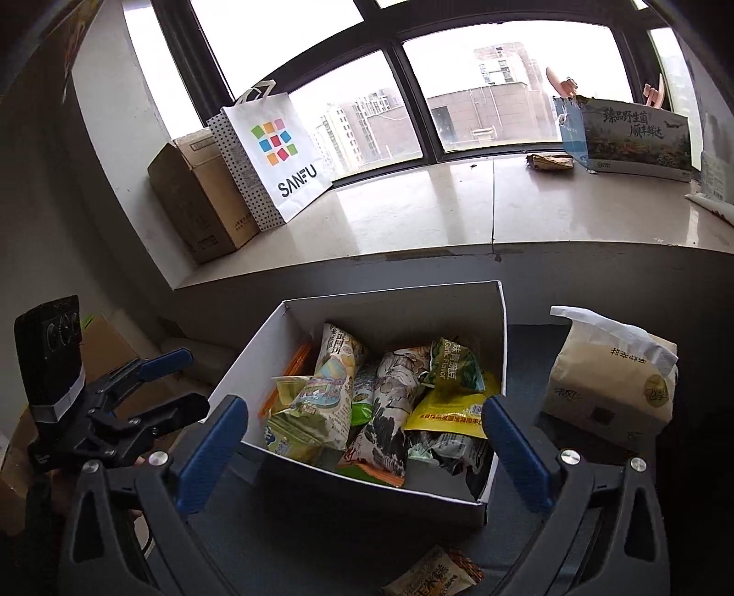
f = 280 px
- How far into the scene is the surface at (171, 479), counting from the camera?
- 2.2 inches
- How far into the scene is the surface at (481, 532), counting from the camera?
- 7.2 inches
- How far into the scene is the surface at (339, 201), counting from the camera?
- 28.1 inches
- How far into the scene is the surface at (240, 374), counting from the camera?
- 12.5 inches
